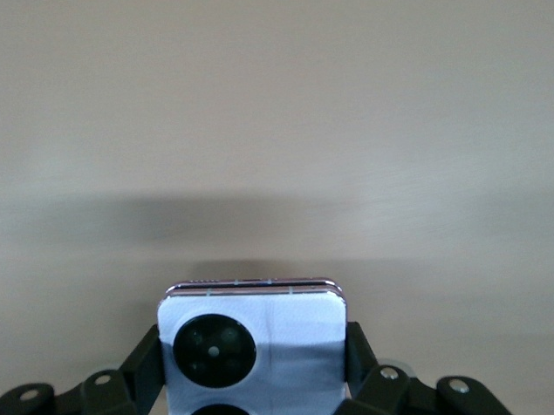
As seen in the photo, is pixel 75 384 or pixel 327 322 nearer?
pixel 327 322

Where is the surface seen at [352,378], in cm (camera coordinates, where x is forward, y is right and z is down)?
(12.9, 2.9, 6.6)

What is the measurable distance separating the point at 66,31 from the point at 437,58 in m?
0.242

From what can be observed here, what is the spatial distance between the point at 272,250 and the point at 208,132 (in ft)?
0.281

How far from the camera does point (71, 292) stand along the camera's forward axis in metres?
0.217

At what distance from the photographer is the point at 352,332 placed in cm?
13.8

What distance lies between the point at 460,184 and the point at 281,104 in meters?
0.124

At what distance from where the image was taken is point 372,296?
21.1 centimetres

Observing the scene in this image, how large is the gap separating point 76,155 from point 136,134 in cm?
4.2

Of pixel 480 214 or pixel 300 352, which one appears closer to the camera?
pixel 300 352

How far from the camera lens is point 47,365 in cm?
21.7

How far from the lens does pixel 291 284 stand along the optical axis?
0.448 feet

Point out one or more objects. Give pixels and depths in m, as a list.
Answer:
- phone [252,349]: 0.129 m

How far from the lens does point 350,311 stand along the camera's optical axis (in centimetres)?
21.2

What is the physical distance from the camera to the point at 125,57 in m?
0.220

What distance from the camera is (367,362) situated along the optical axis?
0.117 metres

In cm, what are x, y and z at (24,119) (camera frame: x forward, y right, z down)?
(22.1, -16.6, -5.8)
